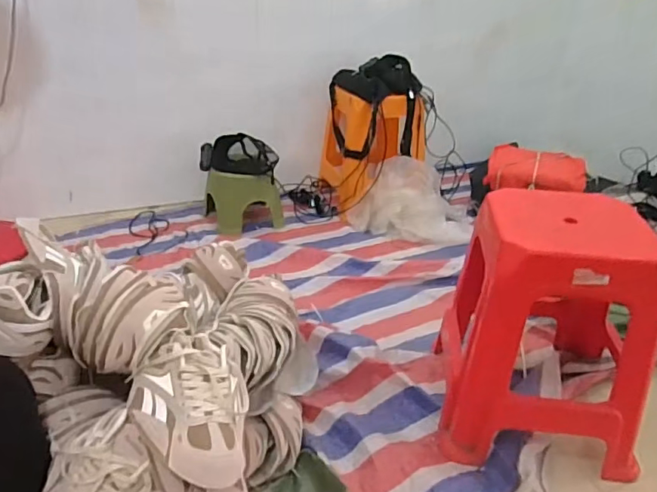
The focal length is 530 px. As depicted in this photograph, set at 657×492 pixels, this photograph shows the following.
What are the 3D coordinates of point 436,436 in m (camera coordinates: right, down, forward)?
(0.229, 0.403, 1.116)

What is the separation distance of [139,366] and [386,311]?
2.844 ft

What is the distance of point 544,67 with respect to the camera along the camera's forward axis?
2293mm

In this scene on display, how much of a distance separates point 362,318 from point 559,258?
66.1 cm

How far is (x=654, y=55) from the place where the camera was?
1.904 m

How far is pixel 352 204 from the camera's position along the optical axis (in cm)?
192.4

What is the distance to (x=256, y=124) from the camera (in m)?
2.135

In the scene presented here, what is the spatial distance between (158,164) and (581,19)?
1.770 m

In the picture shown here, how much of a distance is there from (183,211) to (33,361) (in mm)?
1265

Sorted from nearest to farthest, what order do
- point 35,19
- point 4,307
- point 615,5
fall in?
point 4,307, point 35,19, point 615,5

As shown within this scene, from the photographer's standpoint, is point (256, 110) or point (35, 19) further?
point (256, 110)

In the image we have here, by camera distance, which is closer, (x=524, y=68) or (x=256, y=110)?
(x=256, y=110)

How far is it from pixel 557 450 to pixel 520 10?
6.190ft

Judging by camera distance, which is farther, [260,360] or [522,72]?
[522,72]

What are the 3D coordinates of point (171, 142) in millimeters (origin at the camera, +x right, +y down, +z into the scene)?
(-613, -404, 2058)

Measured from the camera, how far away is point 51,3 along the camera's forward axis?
166.3 cm

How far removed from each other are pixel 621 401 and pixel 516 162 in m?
1.098

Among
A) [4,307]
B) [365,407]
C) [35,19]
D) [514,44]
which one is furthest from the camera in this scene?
[514,44]

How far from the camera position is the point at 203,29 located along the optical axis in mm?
1938

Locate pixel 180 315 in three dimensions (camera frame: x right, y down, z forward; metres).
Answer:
(-0.212, 0.099, 0.760)

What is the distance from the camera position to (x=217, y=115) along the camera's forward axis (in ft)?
6.848

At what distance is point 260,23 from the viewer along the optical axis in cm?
196.8

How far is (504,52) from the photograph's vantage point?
240.7cm
